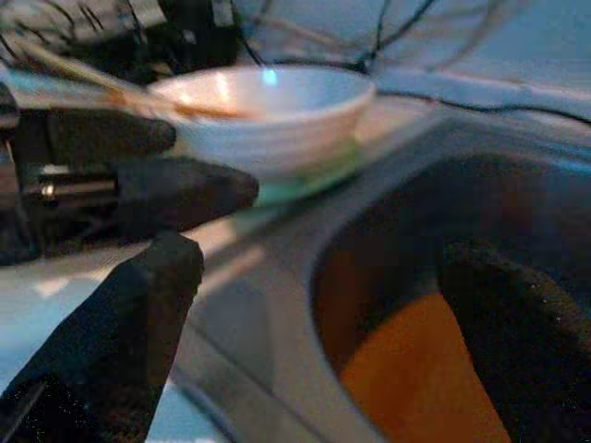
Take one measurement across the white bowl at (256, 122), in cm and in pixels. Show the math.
Actual span ≈ 10.2 cm
Endpoints: (177, 125), (358, 119)
Apparent span = sqrt((358 - 177)^2 + (125 - 119)^2) = 181 px
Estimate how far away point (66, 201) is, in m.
0.10
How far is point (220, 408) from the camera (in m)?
0.14
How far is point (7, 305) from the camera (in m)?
0.18
